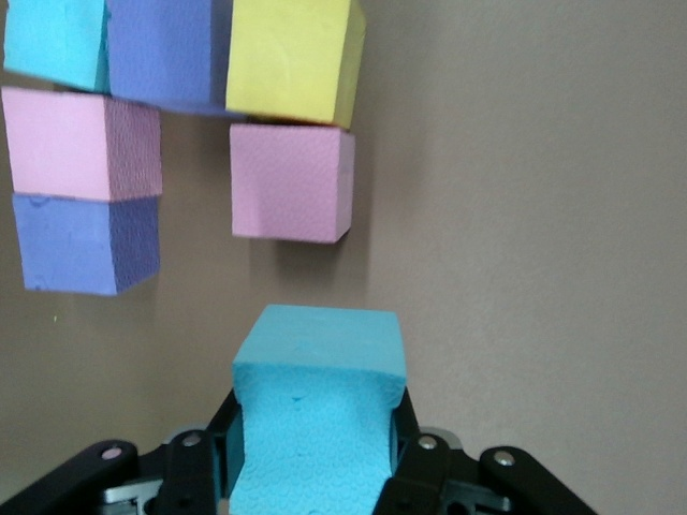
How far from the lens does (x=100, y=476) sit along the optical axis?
98mm

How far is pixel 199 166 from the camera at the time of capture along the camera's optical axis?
11.40 inches

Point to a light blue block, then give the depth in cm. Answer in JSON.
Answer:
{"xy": [317, 420], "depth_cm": 13.3}

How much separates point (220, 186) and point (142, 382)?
177 mm

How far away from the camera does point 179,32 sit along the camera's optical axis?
8.45 inches

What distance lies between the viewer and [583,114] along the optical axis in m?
0.245

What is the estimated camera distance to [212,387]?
328 millimetres

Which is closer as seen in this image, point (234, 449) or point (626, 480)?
point (234, 449)

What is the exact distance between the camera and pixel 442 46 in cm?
24.9

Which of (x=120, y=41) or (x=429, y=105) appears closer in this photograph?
(x=120, y=41)

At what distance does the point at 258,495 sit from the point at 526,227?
0.216m

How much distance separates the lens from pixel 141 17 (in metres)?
0.216

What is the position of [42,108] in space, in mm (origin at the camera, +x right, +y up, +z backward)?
(-173, 87, -235)

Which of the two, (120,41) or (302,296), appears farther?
(302,296)

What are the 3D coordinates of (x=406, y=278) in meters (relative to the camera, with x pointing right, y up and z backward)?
(0.041, -0.011, -0.284)

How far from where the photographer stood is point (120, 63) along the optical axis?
22.3cm

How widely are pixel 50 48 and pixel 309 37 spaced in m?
0.144

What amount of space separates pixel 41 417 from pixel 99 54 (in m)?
0.316
